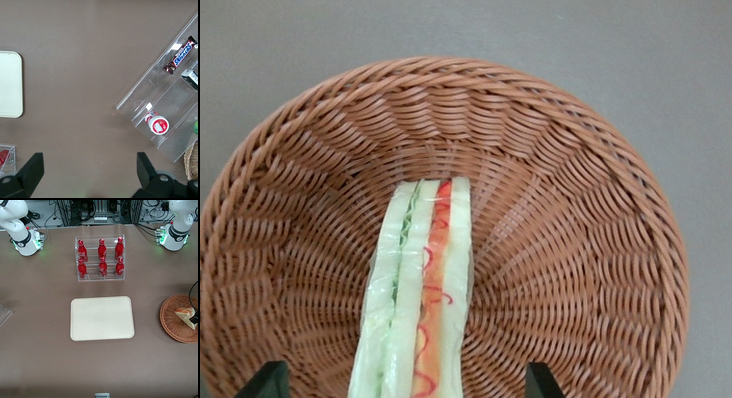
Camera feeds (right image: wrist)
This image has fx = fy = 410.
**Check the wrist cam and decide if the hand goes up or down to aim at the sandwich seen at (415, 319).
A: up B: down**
A

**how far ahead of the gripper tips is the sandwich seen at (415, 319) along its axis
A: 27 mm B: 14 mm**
A

